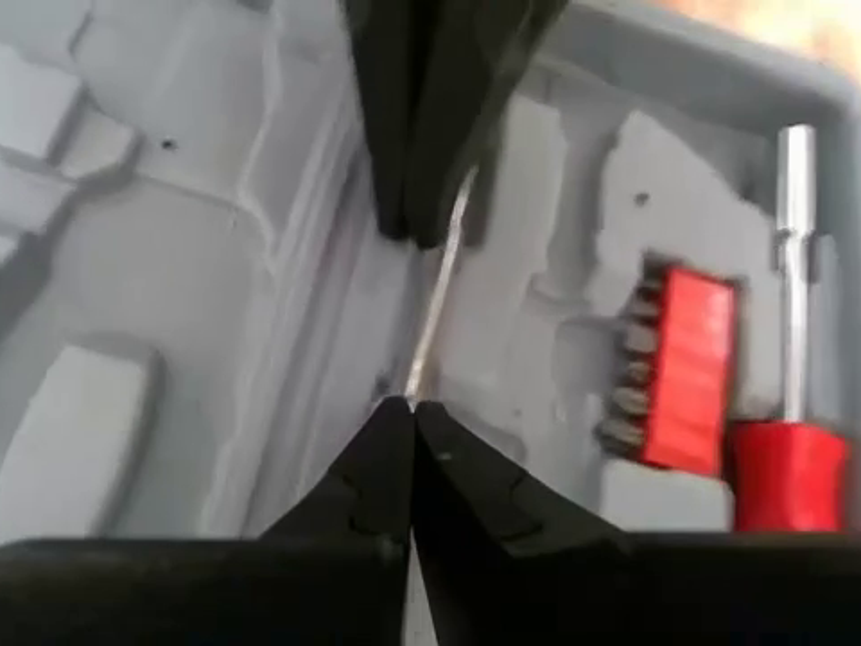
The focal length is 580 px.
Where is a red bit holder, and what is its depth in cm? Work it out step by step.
Location: (662, 429)
Endpoints: (628, 359), (729, 377)
Size in pixels = √((729 - 628)² + (377 - 359)²) = 103 px
Real size ≈ 2.5 cm
Depth = focal length · real size / size in pixels = 580 · 2.5 / 103 = 14.1 cm
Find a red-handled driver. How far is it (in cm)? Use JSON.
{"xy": [790, 454], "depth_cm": 13.7}
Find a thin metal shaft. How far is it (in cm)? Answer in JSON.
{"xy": [797, 137], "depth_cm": 16.5}
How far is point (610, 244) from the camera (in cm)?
15.2
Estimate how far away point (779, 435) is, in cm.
13.9
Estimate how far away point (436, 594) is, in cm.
8.1
